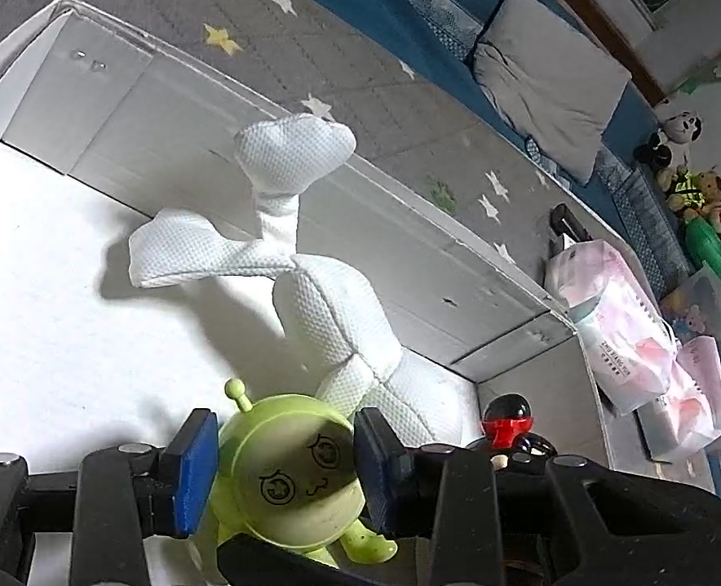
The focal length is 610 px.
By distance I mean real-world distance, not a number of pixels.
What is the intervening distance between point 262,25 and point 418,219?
0.22m

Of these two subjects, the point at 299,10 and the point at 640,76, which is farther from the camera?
the point at 640,76

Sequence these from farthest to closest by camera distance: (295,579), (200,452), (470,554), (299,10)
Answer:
(299,10)
(295,579)
(200,452)
(470,554)

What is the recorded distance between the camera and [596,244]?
0.46 m

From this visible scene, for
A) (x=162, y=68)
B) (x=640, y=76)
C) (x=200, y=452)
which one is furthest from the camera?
(x=640, y=76)

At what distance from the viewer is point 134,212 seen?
21.6cm

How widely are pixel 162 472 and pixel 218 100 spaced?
12.6 cm

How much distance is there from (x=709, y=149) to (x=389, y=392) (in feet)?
8.38

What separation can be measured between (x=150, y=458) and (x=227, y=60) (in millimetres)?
273

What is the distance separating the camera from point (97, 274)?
19.2 centimetres

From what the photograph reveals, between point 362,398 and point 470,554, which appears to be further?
point 362,398

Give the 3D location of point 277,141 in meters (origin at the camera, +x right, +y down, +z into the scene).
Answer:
(-0.025, -0.046, 0.179)

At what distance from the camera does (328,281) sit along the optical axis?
19.4 centimetres

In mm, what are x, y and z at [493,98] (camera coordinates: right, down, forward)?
(421, -593, 1779)

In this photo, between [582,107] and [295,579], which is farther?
[582,107]

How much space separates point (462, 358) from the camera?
0.31 meters

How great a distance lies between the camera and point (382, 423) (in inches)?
5.39

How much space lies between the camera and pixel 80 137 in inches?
7.39

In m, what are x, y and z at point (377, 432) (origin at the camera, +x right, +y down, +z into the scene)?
(0.004, 0.030, 0.130)

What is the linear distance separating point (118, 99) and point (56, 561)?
0.464ft

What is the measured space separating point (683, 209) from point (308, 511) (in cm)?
237.2

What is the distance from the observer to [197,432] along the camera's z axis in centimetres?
12.2

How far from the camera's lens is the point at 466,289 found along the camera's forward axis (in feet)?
0.88
